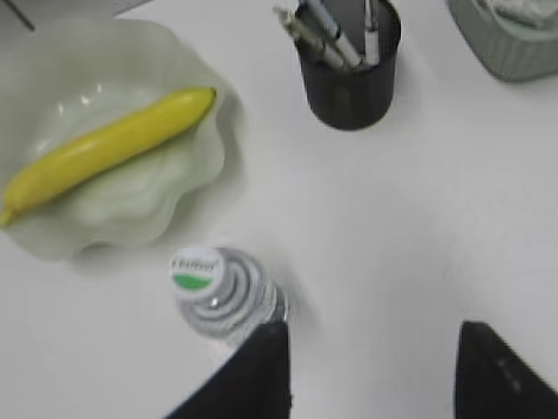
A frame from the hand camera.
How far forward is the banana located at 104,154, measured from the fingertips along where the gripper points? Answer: 361 mm.
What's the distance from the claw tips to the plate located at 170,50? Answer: 440 mm.
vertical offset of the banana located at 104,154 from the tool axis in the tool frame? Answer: Down: 60 mm.
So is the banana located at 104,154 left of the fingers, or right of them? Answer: Left.
